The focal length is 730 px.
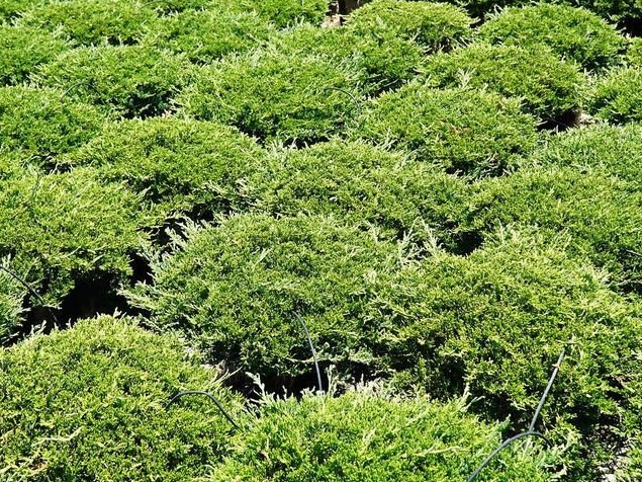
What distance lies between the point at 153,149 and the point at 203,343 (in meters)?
2.23

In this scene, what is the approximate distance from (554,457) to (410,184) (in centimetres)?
266

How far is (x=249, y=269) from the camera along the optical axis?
4.62m

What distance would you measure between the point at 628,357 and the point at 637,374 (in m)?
0.10

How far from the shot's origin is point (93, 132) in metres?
6.52

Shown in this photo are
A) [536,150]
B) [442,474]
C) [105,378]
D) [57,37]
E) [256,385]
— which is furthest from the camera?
[57,37]

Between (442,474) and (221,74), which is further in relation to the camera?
(221,74)

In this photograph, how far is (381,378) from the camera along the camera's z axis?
4.67 metres

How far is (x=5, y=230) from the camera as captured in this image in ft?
16.3

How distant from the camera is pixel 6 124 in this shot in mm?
6352

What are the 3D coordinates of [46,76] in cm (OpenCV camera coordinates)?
(-273, -163, 722)

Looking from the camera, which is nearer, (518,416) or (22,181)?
(518,416)

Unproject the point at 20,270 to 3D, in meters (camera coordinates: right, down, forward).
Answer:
(-2.01, 0.20, 4.81)

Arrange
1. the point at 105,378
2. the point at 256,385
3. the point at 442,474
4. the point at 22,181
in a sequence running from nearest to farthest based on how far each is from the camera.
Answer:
the point at 442,474
the point at 105,378
the point at 256,385
the point at 22,181

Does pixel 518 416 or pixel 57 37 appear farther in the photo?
pixel 57 37

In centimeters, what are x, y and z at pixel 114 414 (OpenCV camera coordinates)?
(-102, 86, 356)

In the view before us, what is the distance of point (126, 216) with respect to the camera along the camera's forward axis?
547 cm

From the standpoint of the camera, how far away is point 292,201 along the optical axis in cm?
543

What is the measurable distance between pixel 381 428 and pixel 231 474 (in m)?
0.71

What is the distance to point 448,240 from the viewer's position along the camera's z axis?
5458 millimetres

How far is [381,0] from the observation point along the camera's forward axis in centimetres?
891

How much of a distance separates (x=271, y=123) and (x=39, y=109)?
209cm

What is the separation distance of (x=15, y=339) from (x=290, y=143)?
3008mm
